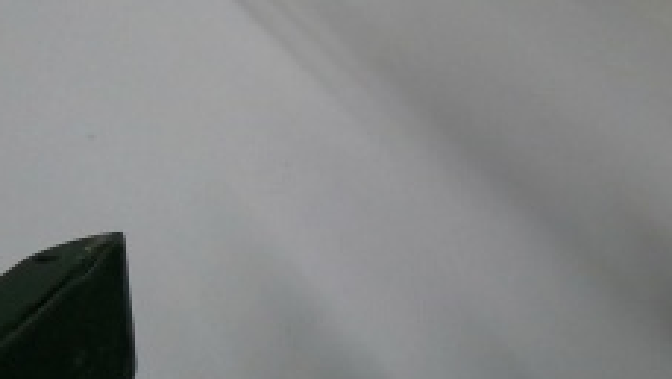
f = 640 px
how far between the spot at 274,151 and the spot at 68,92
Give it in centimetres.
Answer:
6.9 cm.
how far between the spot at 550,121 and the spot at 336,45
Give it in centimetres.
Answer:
6.7 cm.
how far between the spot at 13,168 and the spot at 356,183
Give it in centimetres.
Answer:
9.6 cm.
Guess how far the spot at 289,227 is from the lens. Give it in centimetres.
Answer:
16.1 cm.
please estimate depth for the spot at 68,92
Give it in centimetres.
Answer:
19.5 cm.
